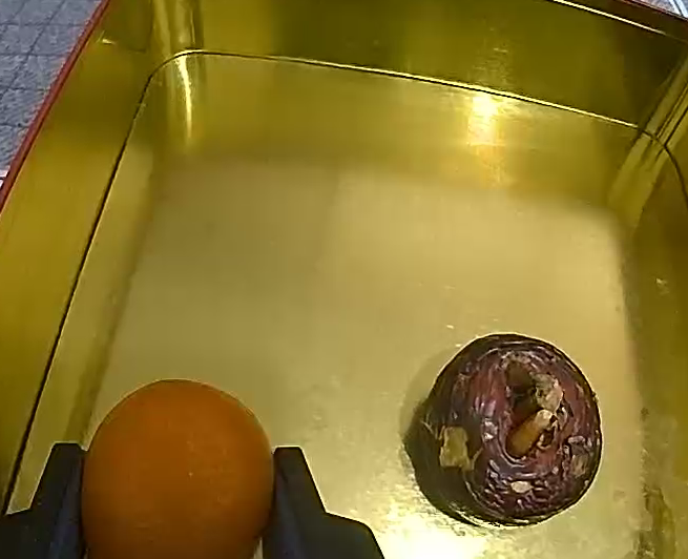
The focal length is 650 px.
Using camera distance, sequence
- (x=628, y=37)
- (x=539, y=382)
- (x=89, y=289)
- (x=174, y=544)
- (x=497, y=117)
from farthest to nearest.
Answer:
1. (x=497, y=117)
2. (x=628, y=37)
3. (x=89, y=289)
4. (x=539, y=382)
5. (x=174, y=544)

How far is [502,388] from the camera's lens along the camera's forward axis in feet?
0.41

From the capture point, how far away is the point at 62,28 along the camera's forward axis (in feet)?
0.65

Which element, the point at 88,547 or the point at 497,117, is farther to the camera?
the point at 497,117

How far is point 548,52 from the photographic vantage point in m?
0.18

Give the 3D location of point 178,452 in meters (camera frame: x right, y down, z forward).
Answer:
(-0.026, 0.028, 0.099)

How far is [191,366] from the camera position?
0.468 ft

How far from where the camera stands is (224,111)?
7.14 inches

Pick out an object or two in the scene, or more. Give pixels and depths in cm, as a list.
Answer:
- orange (176, 489): 9.6 cm
- dark wrinkled fruit (509, 431): 12.0 cm

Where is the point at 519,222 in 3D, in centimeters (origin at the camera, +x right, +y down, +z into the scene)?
(5.0, -1.6, 17.6)

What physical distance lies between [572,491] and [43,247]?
4.72 inches

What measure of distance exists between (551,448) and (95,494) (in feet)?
0.28

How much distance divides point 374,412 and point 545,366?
0.04 meters

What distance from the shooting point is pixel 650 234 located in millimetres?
182

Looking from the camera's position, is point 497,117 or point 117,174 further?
point 497,117

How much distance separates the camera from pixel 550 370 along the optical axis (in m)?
0.13

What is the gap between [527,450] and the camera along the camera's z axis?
0.389 ft

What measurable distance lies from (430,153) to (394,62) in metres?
0.03
